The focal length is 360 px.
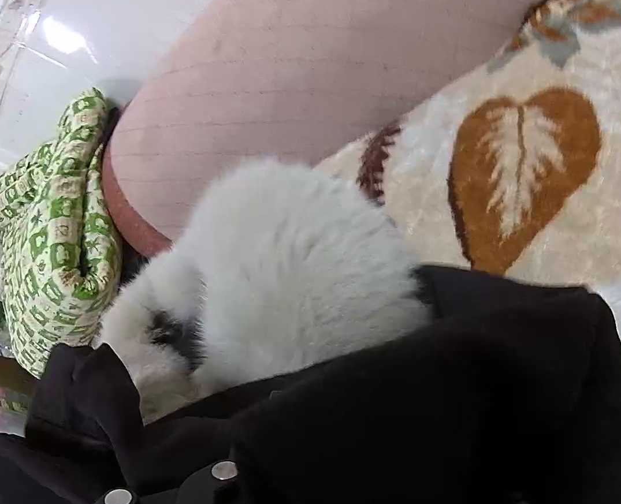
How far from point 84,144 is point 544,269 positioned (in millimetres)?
611

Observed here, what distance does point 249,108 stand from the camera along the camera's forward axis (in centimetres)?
33.6

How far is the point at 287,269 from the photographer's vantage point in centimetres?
17.5

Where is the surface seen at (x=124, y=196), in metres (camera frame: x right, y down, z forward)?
(-0.251, -0.084, 0.434)

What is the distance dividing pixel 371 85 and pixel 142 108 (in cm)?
28.4

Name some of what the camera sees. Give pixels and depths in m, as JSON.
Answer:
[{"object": "pink sofa backrest", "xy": [323, 56], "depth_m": 0.300}, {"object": "green-and-cream patterned pillow", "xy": [58, 235], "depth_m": 0.394}, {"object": "blanket", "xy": [583, 201], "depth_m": 0.151}, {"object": "fur collar", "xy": [289, 270], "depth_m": 0.175}]

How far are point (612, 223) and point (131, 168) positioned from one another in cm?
48.5

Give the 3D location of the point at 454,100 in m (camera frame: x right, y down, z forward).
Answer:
(0.123, -0.139, 0.276)

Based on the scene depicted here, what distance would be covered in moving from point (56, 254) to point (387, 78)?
1.447 feet

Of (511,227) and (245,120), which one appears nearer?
(511,227)

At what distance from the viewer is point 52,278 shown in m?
0.377

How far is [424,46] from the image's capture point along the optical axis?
0.282m

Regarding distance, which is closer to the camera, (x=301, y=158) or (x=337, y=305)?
(x=337, y=305)

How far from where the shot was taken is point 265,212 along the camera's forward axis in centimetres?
19.3

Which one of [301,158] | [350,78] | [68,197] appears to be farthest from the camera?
[68,197]

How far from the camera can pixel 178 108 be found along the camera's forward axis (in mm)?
360

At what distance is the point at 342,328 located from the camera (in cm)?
15.9

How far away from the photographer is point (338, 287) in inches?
6.46
